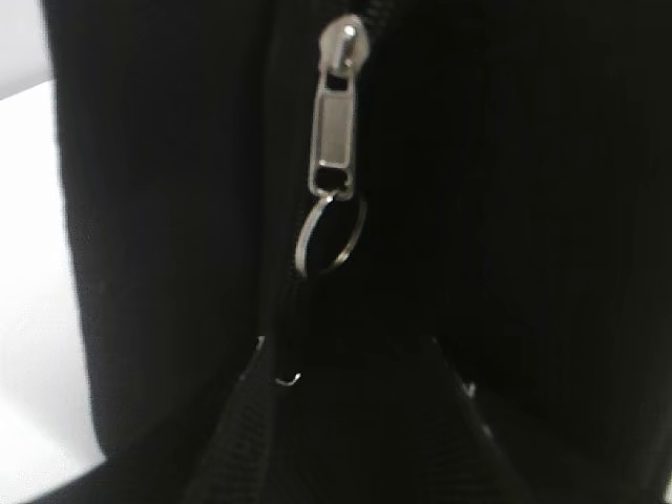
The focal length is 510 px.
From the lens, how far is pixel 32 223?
0.287m

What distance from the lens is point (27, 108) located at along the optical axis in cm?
40.2

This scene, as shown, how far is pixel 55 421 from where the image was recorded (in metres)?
0.194

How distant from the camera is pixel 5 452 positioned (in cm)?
18.3

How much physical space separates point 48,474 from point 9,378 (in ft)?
0.162

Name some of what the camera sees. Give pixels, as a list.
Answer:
- dark bag fabric [159,210]

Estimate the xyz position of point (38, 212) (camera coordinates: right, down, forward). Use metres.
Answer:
(-0.169, -0.013, 0.295)

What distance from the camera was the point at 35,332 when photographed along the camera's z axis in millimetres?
227

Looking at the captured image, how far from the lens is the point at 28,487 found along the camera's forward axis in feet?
0.572

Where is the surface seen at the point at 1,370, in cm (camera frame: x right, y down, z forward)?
(-13.5, 5.5, 21.0)

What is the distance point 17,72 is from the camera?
419 millimetres

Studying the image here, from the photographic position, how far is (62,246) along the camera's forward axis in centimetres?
27.3
